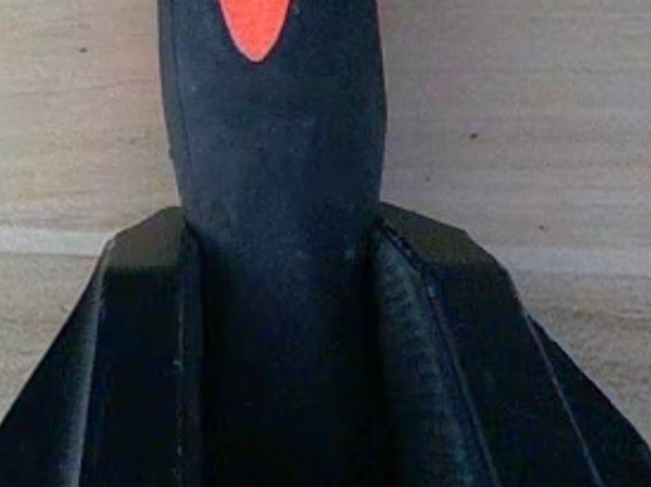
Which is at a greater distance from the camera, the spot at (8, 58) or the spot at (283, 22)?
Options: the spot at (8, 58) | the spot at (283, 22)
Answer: the spot at (8, 58)
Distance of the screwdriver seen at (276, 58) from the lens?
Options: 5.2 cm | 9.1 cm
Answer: 9.1 cm
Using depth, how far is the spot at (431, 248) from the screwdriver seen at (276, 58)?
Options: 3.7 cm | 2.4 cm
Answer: 2.4 cm
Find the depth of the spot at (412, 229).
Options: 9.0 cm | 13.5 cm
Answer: 9.0 cm
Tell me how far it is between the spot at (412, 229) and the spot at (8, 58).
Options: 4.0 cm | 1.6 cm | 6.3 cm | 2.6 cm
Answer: 6.3 cm
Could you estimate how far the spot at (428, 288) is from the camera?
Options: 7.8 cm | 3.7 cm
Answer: 7.8 cm
